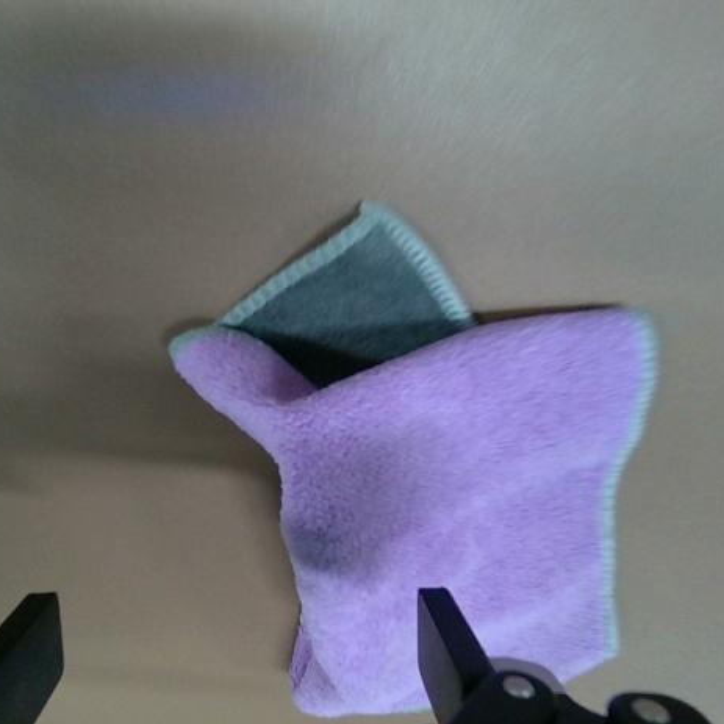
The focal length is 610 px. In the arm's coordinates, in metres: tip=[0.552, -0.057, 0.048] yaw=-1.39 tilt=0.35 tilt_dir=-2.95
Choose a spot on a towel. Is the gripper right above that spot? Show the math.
Towel: pixel (457, 462)
Spot straight below the gripper: (247, 486)
Gap right in the image ≈ 0.065 m
Gap up in the image ≈ 0.021 m
Image right, in the arm's axes = (cos(yaw), sin(yaw)) = (cos(-1.39), sin(-1.39)) = (0.180, -0.984)
Image up, in the arm's axes = (-sin(yaw), cos(yaw)) = (0.984, 0.180)
Move = gap right · image right + gap up · image up = 0.065 · (0.180, -0.984) + 0.021 · (0.984, 0.180) = (0.032, -0.060) m
Goal = tip + move = (0.552, -0.057) + (0.032, -0.060) = (0.584, -0.117) m
Distance to move = √(0.032² + (-0.060)²) = 0.068 m
Lined up (within 0.02 m)? 0.068 ≥ 0.02, so no
